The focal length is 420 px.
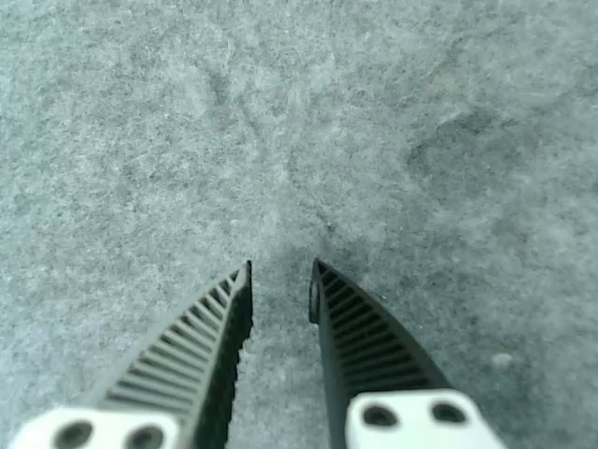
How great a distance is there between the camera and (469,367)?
0.133 meters

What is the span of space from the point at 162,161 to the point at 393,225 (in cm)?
8.7

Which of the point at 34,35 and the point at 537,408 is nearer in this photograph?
the point at 537,408

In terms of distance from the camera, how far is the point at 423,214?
14.4cm

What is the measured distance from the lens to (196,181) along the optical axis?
0.499 feet

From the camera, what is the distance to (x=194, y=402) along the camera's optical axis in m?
0.078

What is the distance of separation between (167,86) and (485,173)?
12.0 centimetres

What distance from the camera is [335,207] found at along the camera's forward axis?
0.481 feet

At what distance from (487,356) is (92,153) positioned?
154mm

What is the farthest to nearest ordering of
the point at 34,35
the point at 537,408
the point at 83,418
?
the point at 34,35 → the point at 537,408 → the point at 83,418

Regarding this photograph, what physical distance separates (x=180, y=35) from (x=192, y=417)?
0.144 meters

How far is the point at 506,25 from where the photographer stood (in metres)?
0.157

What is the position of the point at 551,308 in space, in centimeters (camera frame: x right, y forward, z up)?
(8.1, 13.5, -2.5)

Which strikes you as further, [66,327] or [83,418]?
[66,327]

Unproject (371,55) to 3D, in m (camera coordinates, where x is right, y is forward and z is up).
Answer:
(0.027, 0.158, 0.064)

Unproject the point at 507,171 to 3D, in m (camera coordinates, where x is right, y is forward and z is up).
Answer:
(0.072, 0.146, 0.020)

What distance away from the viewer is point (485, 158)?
147 mm

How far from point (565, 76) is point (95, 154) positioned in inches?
6.83

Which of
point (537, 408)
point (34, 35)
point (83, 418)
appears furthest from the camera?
point (34, 35)

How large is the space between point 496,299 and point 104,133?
15.1 centimetres

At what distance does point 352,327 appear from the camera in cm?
10.6

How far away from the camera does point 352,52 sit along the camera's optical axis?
159 mm
